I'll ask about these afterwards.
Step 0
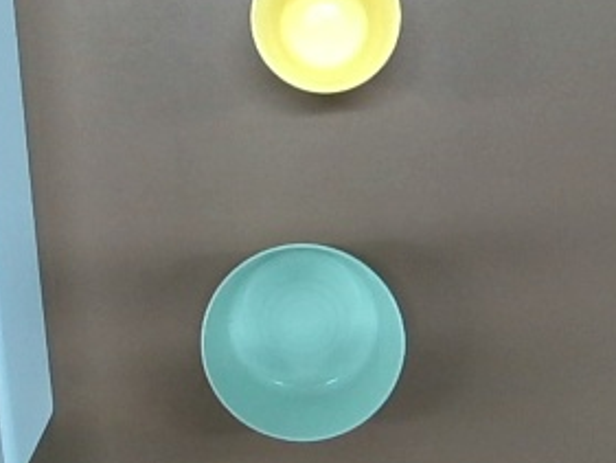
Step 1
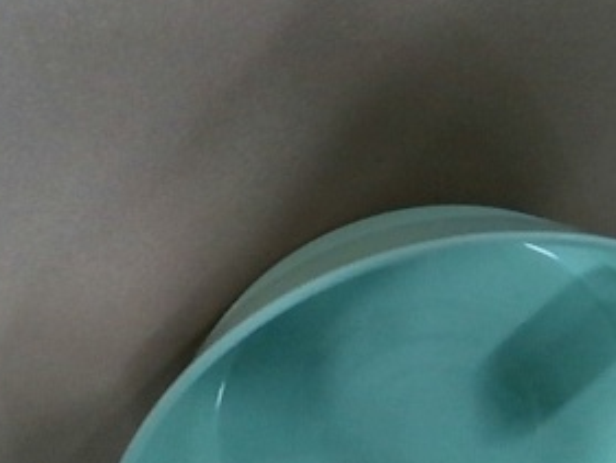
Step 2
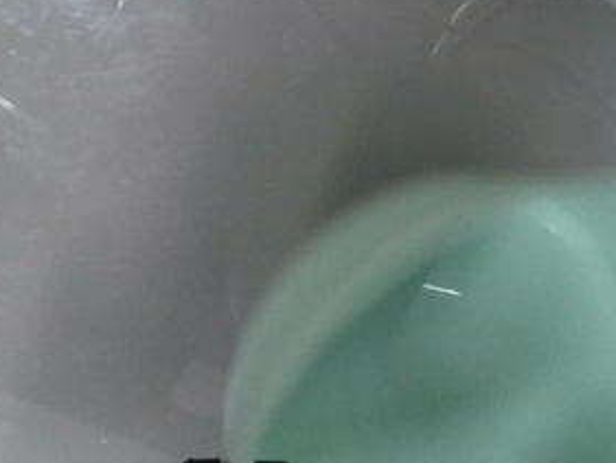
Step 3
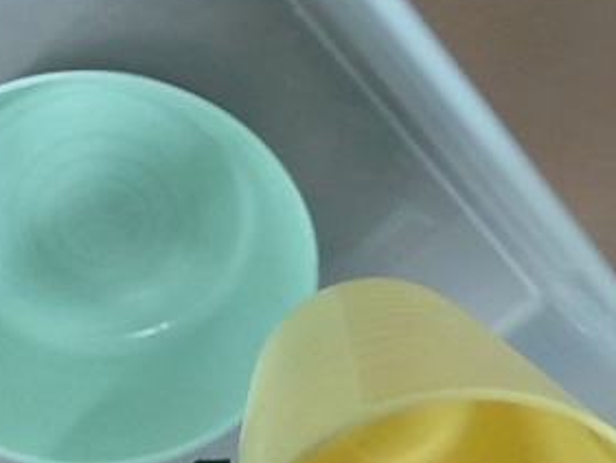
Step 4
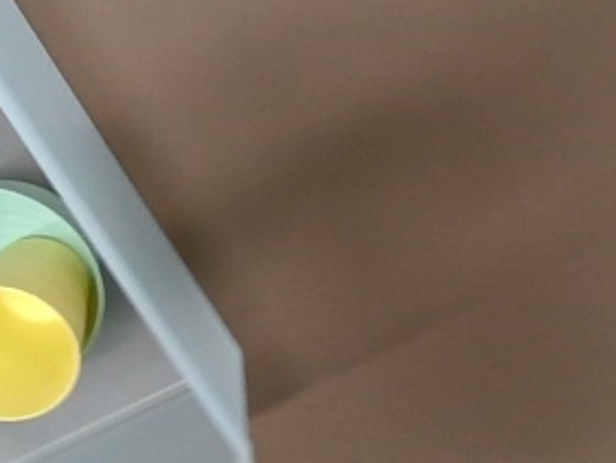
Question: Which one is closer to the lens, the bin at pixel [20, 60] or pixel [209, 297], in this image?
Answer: bin at pixel [20, 60]

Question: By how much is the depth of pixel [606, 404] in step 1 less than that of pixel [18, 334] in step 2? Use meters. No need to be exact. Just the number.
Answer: 0.03

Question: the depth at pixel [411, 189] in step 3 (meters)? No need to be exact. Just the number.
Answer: 0.29

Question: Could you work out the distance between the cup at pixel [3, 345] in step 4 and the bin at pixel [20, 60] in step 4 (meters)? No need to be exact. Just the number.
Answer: 0.15

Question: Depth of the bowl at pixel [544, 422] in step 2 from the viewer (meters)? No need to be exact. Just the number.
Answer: 0.21

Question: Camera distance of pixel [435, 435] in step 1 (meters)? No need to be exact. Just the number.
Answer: 0.18

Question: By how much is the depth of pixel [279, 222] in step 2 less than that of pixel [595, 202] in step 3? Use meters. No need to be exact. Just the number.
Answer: 0.11

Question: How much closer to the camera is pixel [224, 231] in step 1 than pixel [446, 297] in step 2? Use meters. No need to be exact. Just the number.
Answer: 0.04

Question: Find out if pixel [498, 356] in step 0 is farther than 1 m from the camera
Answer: No

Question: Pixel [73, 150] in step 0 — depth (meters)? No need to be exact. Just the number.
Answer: 0.52

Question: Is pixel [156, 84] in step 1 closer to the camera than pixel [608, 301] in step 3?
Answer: Yes

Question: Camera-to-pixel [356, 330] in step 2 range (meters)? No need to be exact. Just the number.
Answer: 0.20

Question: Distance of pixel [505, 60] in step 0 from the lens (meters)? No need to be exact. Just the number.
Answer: 0.51

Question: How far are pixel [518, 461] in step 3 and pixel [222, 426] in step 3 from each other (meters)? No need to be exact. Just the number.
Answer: 0.13

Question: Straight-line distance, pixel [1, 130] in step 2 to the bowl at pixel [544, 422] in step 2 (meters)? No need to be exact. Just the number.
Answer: 0.14

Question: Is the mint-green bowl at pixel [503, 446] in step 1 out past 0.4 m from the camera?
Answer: No

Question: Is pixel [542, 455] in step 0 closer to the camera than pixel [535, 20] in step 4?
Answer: No

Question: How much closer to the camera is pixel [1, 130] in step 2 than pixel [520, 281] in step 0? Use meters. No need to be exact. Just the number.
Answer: 0.36

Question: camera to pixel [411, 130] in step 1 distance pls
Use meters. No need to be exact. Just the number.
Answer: 0.15

